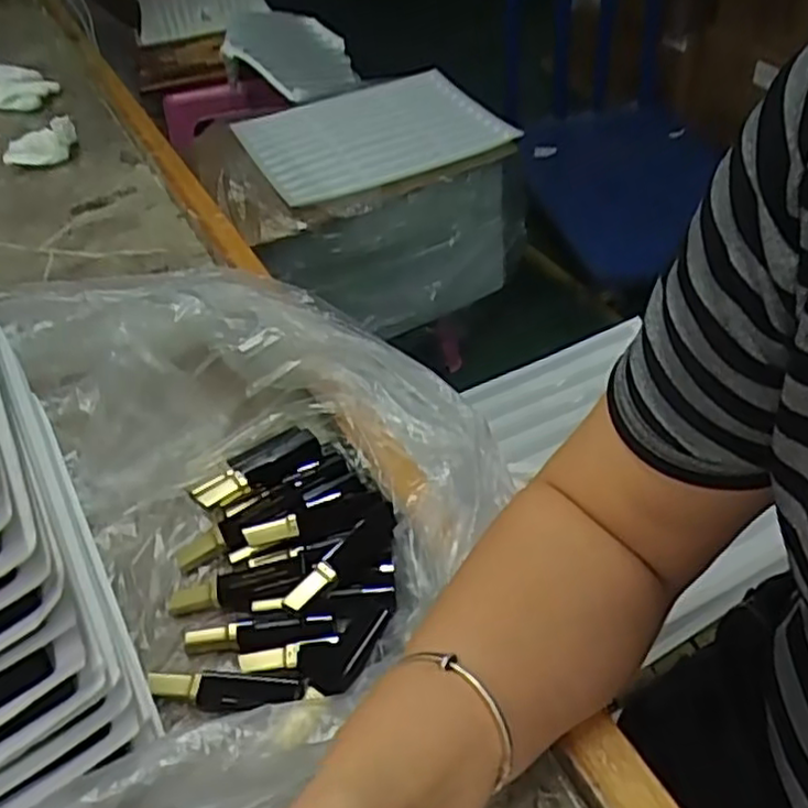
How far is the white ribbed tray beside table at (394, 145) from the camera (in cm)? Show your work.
Edge pixels: (232, 125), (520, 136)
Physical size: about 50.0 cm
Apparent size = sqrt((520 - 232)^2 + (136 - 125)^2) = 288 px
Focal length: about 750 px
Depth = focal length * physical size / apparent size = 750 * 50.0 / 288 = 130.2 cm
